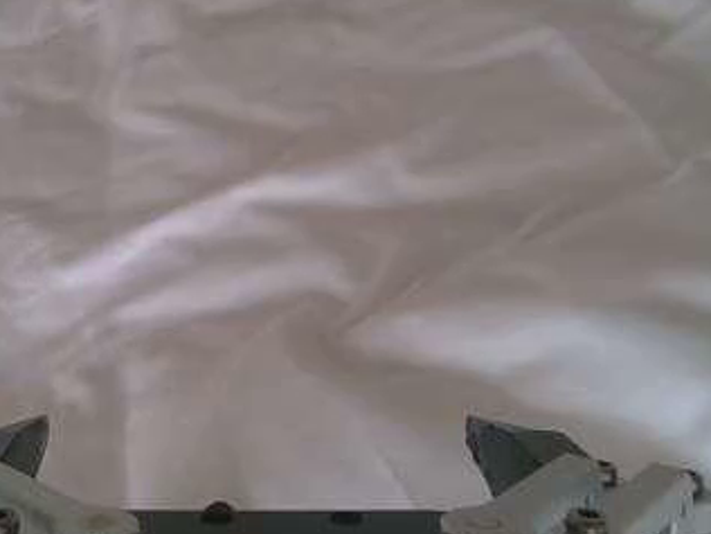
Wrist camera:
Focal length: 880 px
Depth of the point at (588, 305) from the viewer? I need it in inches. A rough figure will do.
~12 inches.
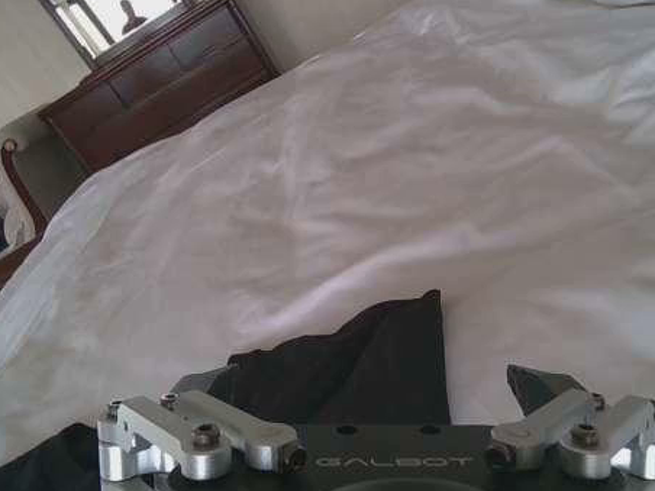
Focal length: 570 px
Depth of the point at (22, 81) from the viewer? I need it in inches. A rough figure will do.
~129 inches.
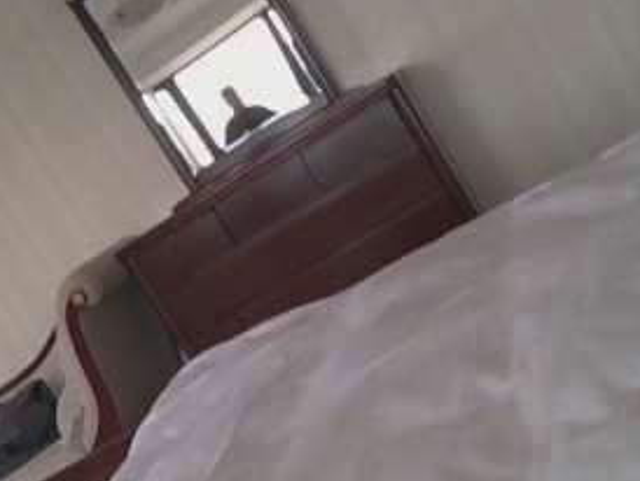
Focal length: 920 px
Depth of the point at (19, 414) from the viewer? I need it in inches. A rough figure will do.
~133 inches.
